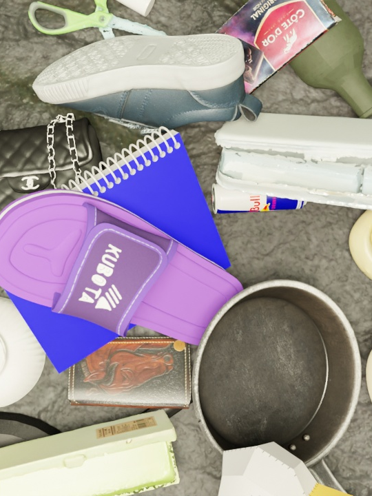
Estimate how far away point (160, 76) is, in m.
0.600
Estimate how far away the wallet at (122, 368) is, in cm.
64.8
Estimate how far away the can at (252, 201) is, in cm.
65.8
